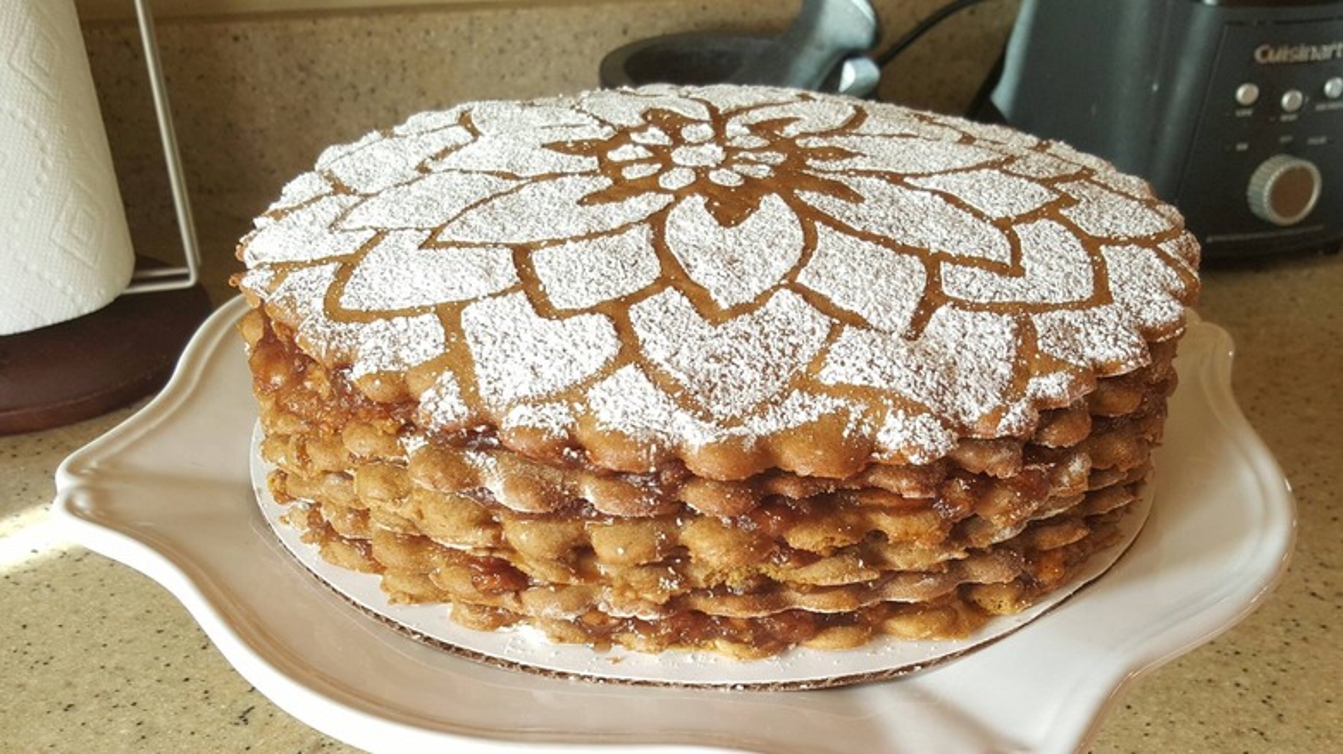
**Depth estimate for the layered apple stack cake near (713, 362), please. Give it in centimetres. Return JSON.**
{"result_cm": 43.1}

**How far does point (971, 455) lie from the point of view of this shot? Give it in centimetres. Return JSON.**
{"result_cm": 42.9}

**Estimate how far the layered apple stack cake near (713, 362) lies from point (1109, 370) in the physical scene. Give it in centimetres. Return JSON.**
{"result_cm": 10.0}

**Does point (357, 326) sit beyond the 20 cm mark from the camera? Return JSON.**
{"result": true}

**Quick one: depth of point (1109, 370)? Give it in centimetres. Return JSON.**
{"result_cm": 44.6}

